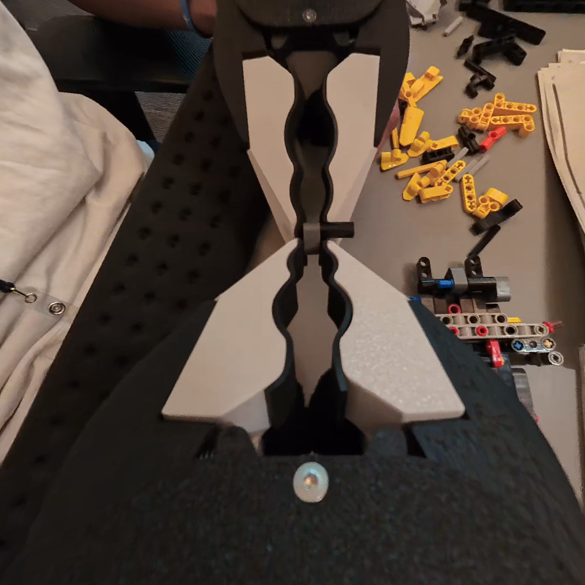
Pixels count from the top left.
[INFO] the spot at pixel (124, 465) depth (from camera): 60 millimeters.
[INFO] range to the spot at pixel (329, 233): 141 millimeters.
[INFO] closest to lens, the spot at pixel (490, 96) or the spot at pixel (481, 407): The spot at pixel (481, 407).
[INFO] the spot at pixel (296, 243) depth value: 126 millimeters.
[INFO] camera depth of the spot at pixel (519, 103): 225 millimeters.
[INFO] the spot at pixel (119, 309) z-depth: 212 millimeters.
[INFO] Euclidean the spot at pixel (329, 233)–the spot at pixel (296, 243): 24 millimeters.
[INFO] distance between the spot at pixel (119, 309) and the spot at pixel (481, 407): 215 millimeters.
